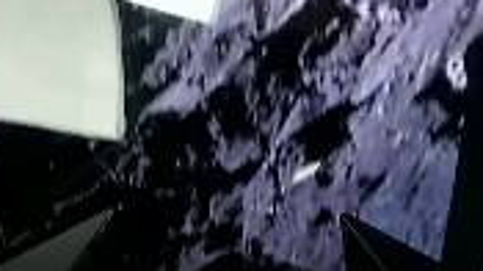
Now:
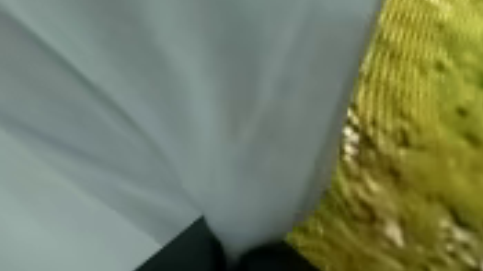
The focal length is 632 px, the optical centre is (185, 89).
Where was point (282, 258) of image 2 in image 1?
on the gripper
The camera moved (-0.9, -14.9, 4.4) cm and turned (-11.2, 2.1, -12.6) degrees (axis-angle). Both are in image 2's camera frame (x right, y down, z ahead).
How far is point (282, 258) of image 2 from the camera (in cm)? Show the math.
In image 1: it moves with the camera, so can't triangulate
Depth ≈ 15.0 cm
